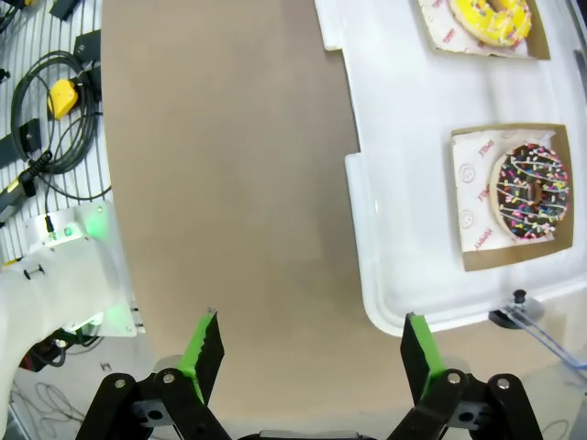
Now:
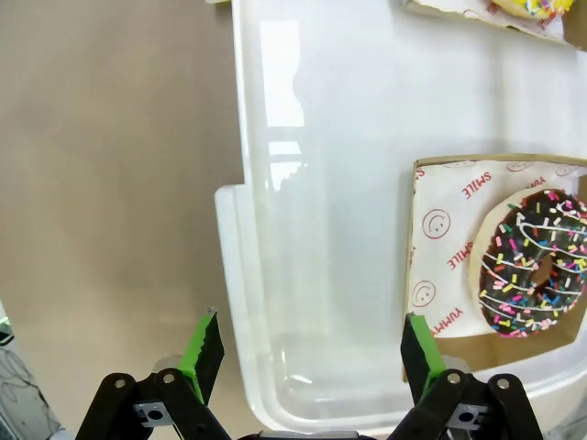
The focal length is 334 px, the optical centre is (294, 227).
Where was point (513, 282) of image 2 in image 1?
[516, 196]
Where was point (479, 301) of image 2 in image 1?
[500, 214]
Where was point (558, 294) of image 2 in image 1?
[548, 207]
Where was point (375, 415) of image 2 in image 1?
[449, 312]
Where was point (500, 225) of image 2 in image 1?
[502, 165]
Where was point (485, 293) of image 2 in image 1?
[502, 206]
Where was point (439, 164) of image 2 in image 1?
[462, 134]
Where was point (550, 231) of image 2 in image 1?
[532, 164]
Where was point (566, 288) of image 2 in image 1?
[553, 202]
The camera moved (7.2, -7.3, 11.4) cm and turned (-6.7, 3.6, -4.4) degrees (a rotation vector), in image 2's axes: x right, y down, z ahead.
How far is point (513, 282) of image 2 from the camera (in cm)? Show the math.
In image 1: (516, 196)
Lens distortion: too large to triangulate
Estimated depth ≈ 14.9 cm
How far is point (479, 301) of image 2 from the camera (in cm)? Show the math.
In image 1: (500, 214)
Lens distortion: too large to triangulate
Estimated depth ≈ 16.5 cm
